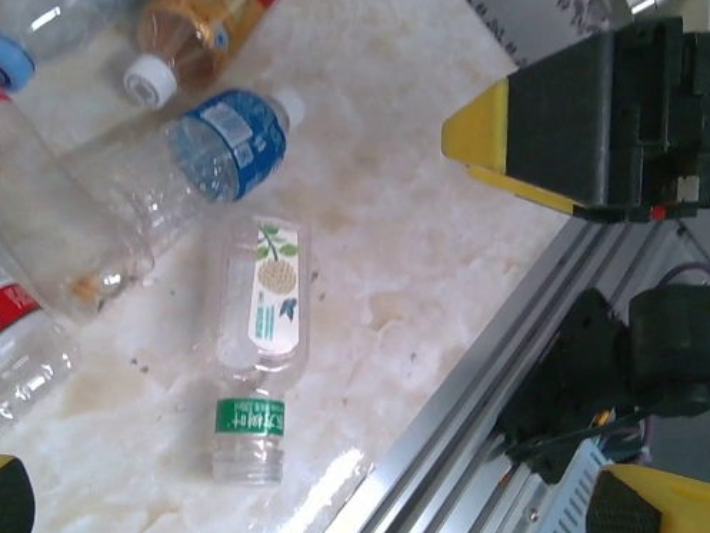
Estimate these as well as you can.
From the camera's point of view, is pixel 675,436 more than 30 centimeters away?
Yep
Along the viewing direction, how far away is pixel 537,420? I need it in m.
It's about 0.469 meters away.
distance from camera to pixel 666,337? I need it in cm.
That's 40.5 centimeters.
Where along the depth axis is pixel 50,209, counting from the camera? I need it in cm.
29.3 centimeters.
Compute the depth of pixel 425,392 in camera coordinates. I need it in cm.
Around 43.2 centimeters.
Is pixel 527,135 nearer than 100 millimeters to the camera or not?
Nope
